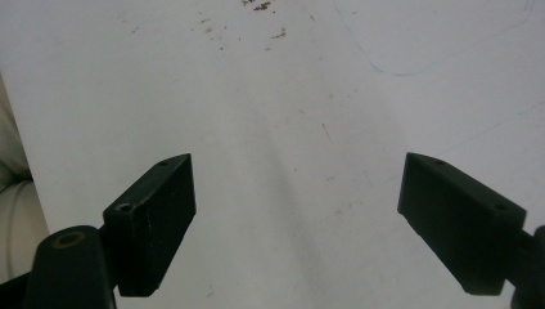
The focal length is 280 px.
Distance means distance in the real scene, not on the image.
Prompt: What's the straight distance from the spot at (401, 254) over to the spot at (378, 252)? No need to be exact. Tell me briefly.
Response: approx 2 cm

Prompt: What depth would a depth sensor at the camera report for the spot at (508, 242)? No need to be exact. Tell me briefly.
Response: Its depth is about 7 cm.

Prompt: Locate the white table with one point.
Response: (289, 97)

